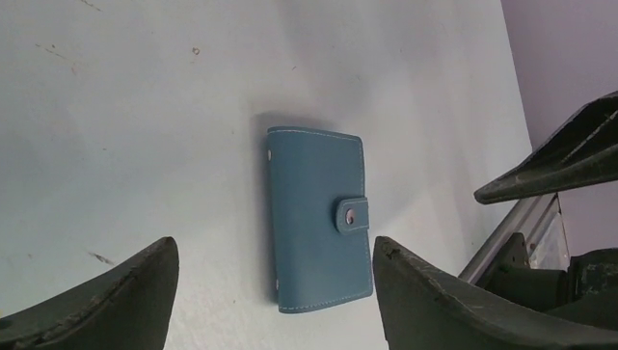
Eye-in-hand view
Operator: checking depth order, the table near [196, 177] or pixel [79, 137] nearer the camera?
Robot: pixel [79, 137]
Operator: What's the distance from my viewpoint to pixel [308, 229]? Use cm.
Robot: 23 centimetres
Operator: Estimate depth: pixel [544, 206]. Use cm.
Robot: 64 centimetres
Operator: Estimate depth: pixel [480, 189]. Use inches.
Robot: 9 inches
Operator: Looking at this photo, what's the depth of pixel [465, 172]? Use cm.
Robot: 45 centimetres
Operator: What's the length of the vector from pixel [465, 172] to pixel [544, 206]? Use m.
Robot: 0.27 metres
